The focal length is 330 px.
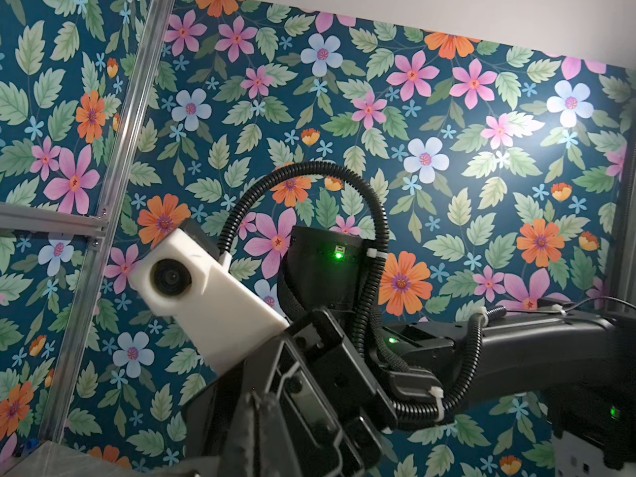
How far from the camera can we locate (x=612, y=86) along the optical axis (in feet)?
2.523

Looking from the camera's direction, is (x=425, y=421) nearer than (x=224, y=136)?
Yes

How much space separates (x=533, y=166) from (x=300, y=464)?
816 millimetres

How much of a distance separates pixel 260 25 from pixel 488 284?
2.267 ft

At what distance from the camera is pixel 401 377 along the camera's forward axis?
23.9 cm

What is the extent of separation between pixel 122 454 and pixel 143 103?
0.689 m

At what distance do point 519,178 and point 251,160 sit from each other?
21.45 inches

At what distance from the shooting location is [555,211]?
0.747 m

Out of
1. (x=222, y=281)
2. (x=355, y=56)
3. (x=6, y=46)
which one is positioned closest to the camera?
(x=222, y=281)

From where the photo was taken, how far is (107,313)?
640mm

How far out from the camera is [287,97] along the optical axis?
69.5 centimetres

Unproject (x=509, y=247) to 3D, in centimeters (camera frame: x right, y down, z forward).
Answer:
(36.8, 1.4, 73.5)

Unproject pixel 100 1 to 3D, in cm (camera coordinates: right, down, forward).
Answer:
(-36.3, -37.2, 48.5)

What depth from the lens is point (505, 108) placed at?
74.2 cm

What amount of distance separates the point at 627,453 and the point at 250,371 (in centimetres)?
38.6

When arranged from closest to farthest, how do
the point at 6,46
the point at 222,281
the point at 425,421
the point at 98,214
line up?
the point at 222,281, the point at 425,421, the point at 6,46, the point at 98,214

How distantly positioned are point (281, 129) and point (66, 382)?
2.152 ft

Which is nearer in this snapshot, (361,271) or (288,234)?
(361,271)

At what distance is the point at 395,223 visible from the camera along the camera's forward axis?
2.336 feet

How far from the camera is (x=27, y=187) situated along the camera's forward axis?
42.4cm

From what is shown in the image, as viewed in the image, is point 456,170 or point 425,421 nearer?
point 425,421

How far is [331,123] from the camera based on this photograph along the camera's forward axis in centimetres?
70.3

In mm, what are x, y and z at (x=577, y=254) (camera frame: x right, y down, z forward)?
(494, 26, 749)
